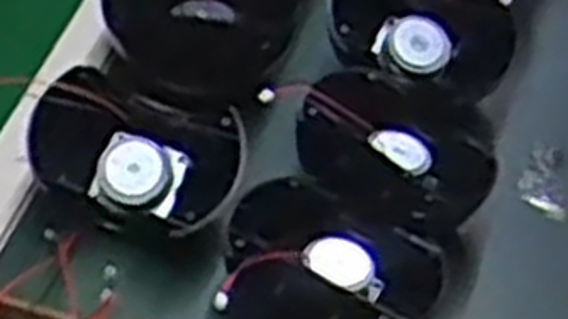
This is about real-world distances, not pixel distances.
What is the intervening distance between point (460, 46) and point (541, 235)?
153 mm

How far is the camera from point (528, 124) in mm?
910

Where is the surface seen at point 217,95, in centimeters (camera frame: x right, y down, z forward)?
(-4.4, -4.2, 86.4)

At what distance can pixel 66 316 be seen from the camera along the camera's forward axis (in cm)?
74.3

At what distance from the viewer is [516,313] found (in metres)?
0.832

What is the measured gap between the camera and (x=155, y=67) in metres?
0.869

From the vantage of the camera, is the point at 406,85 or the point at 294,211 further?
the point at 406,85

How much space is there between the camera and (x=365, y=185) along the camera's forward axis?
81.0 centimetres

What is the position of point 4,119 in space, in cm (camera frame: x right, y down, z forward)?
(-19.3, -2.7, 90.1)

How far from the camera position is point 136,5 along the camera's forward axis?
0.883 metres

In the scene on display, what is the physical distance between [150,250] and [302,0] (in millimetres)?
213

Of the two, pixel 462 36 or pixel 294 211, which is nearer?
pixel 294 211

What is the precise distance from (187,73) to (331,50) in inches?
3.92

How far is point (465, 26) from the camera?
0.909 metres

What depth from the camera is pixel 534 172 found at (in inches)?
35.26

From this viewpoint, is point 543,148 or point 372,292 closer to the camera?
point 372,292

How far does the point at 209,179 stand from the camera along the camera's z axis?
0.808 m

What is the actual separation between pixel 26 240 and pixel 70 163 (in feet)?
0.183

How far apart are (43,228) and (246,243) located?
148 mm

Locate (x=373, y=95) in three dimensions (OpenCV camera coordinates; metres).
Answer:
(0.059, -0.042, 0.859)

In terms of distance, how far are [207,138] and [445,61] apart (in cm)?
18.5
